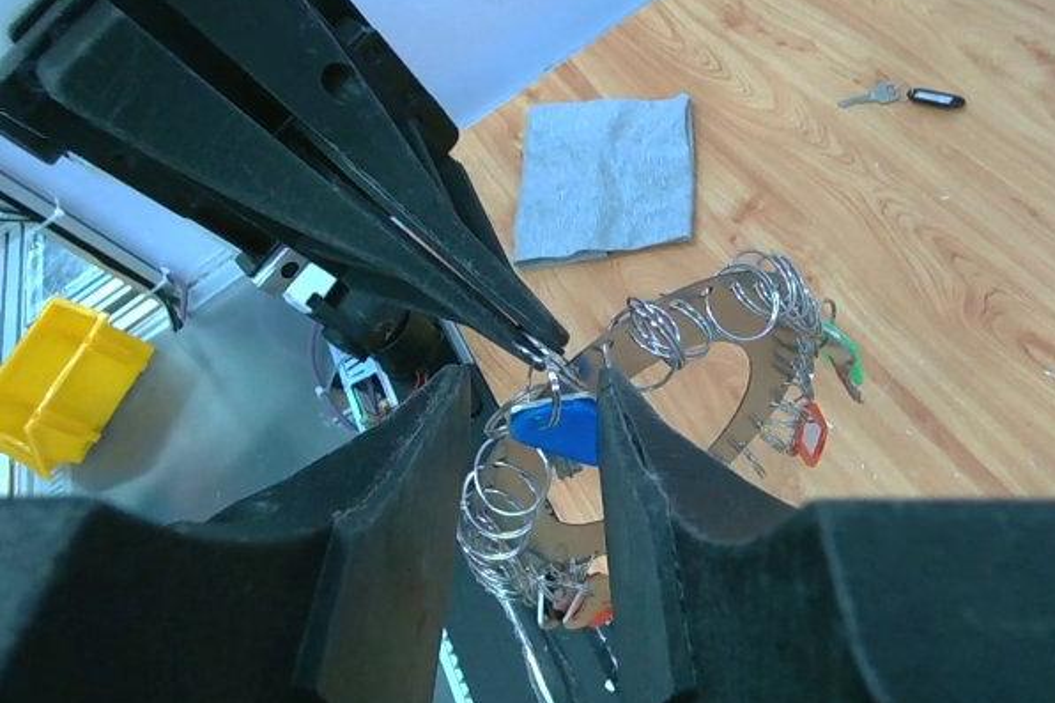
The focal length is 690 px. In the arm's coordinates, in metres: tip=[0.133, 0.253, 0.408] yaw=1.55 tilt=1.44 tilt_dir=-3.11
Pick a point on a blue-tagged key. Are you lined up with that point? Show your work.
Blue-tagged key: at (572, 440)
Where the gripper would land if lowered vertically: (568, 427)
Offset right in the picture ≈ -0.001 m
Offset up in the picture ≈ -0.001 m
Picture right, in the arm's axes = (cos(yaw), sin(yaw)) = (cos(1.55), sin(1.55)) = (0.021, 1.000)
Picture up, in the arm's axes = (-sin(yaw), cos(yaw)) = (-1.000, 0.021)
Move = offset right × picture right + offset up × picture up = -0.001 × (0.021, 1.000) + (-0.001) × (-1.000, 0.021) = (0.001, -0.001) m
New position = tip + move = (0.133, 0.253) + (0.001, -0.001) = (0.134, 0.252) m
Distance to move = √(0.001² + (-0.001)²) = 0.001 m
Lined up (within 0.02 m)? 0.001 < 0.02, so yes
